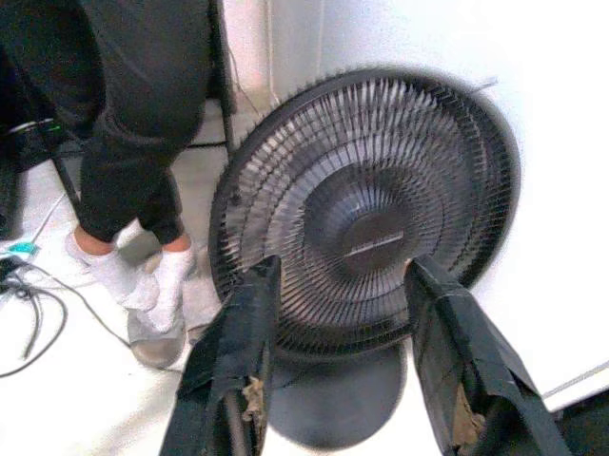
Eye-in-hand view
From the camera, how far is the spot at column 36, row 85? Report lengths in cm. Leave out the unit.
53.7
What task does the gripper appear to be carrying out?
The gripper appears to be approaching or reaching towards a fan.
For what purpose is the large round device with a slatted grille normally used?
It is normally used to circulate air and keep people cool.
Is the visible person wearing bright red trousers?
No, they are not.
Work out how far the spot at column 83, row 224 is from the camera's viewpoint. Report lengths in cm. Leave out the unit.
69.3
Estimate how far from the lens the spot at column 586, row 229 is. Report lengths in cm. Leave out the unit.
34.9
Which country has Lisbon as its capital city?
Lisbon is the capital city of Portugal.
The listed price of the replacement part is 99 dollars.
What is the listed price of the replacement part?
99 dollars.
